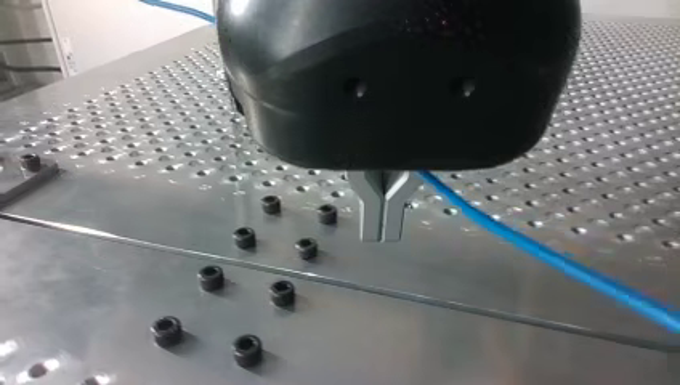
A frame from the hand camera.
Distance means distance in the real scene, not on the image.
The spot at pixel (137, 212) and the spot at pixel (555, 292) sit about 19.6cm from each other.
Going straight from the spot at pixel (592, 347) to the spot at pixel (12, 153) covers 32.4cm.
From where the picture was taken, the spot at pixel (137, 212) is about 24.2cm away.
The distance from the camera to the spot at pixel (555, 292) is 19.6cm.
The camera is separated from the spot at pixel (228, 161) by 29.3cm.
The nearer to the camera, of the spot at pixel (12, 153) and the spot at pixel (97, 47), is the spot at pixel (12, 153).
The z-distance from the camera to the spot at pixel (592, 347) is 17.1cm.
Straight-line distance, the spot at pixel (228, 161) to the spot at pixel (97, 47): 152.6cm.
